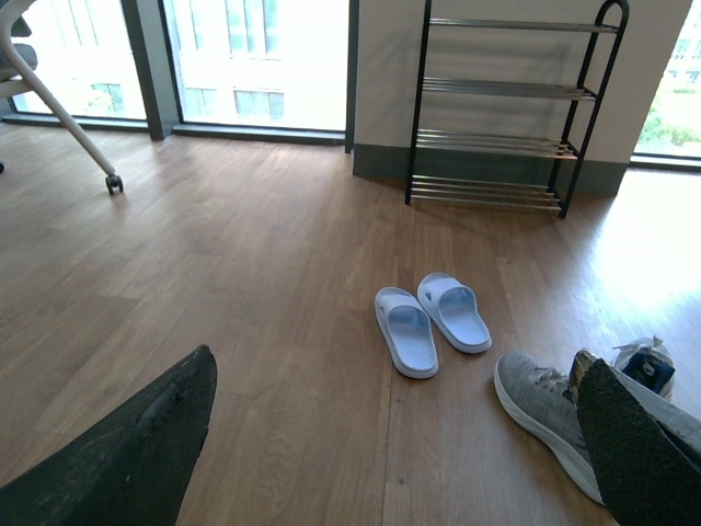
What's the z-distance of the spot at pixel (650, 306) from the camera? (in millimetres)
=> That's 922 mm.
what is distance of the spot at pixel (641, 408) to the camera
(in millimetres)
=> Maybe 78 mm.
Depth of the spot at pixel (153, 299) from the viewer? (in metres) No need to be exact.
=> I'd say 0.94 m.
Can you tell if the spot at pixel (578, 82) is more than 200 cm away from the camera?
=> no
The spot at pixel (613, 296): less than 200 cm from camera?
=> yes
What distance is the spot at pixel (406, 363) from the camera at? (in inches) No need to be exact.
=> Around 29 in.
